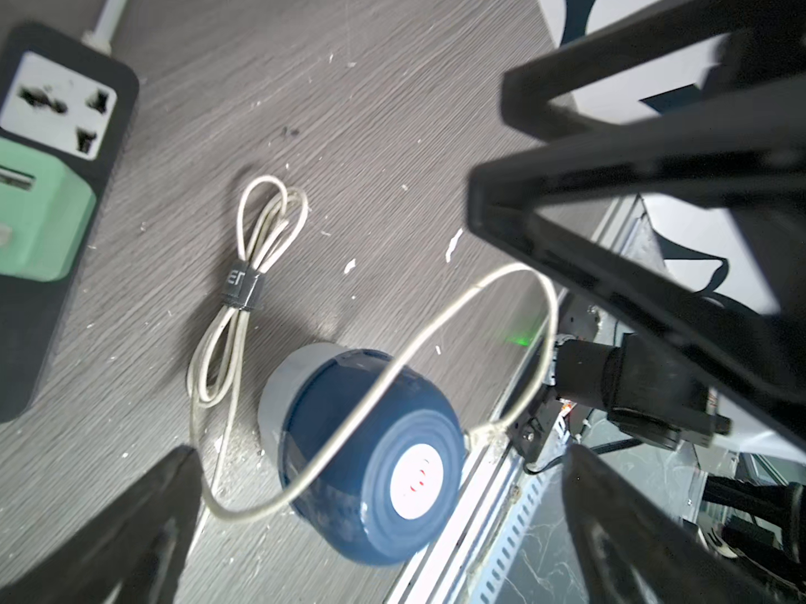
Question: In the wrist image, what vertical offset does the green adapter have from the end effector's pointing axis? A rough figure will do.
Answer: up: 5 centimeters

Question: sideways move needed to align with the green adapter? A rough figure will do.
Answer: left: 12 centimeters

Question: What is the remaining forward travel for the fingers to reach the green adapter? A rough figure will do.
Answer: 6 centimeters

